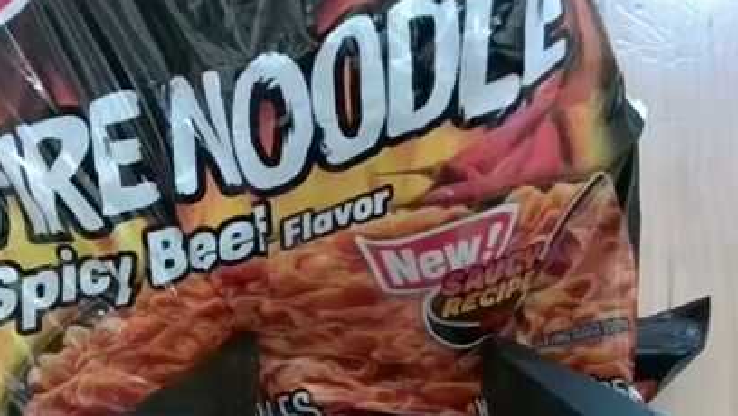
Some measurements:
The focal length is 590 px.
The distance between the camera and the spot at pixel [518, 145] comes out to 93 mm.
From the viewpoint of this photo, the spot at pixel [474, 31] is 85 mm away.
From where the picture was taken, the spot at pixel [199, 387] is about 78 mm away.
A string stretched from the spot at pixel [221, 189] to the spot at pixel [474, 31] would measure 42 mm.
